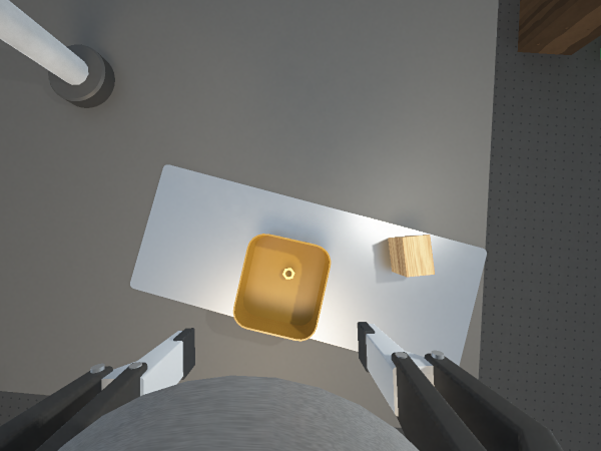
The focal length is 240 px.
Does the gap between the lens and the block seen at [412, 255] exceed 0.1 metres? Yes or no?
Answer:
yes
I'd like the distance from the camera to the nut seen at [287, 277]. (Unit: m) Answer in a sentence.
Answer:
The z-distance from the camera to the nut seen at [287, 277] is 0.365 metres.
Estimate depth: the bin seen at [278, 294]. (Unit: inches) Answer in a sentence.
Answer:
The bin seen at [278, 294] has a depth from the camera of 14.7 inches.
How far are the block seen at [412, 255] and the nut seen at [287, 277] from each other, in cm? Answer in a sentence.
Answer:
The block seen at [412, 255] and the nut seen at [287, 277] sit about 17.6 centimetres from each other.
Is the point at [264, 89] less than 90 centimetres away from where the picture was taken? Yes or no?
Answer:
yes
